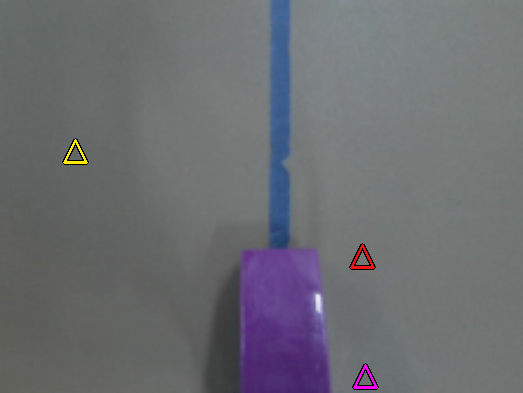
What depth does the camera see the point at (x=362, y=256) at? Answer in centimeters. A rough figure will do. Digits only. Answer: 19
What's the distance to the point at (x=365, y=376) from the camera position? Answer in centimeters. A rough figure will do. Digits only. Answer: 19
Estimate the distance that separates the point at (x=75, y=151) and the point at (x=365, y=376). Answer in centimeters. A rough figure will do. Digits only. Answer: 17
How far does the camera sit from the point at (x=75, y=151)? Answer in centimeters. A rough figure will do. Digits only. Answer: 19
